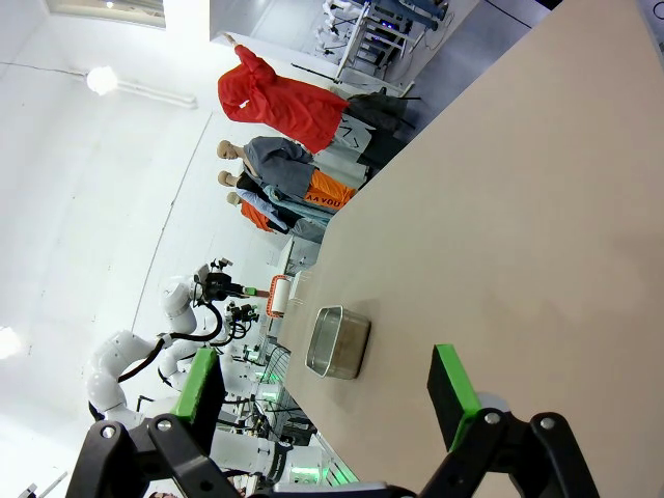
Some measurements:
Along the viewing direction, how far away is pixel (x=19, y=201)?
Answer:
292 cm
What's the distance from my viewpoint to pixel (x=92, y=52)?
Answer:
291 cm
Please report the distance between the lens and pixel (x=429, y=337).
Answer:
43 cm
Tell me how far into the scene pixel (x=77, y=418) sits, measured from the camera.
Answer:
301 cm
